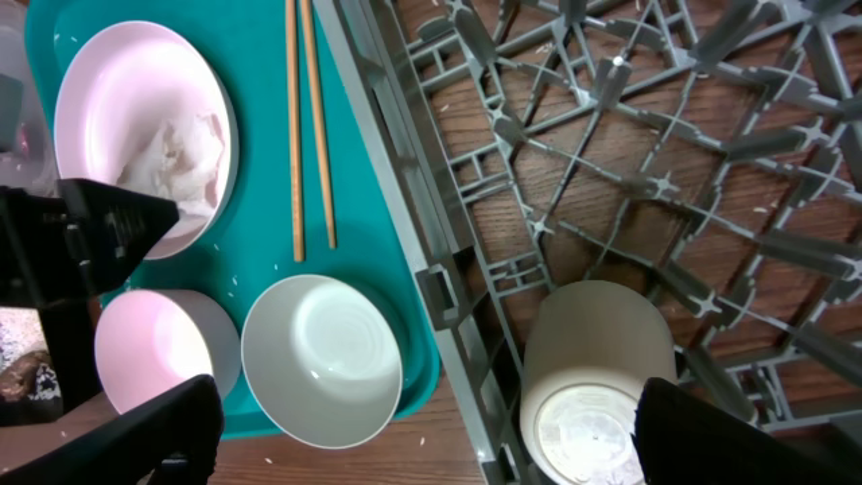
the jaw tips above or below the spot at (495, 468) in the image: above
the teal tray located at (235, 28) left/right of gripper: left
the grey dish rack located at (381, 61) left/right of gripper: left
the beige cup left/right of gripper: right
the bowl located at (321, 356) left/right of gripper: left
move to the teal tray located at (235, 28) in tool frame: left 149 mm; up 81 mm; forward 295 mm
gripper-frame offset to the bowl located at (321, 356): left 82 mm; down 148 mm; forward 195 mm
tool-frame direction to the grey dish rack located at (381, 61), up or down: up
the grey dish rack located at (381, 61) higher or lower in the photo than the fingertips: higher
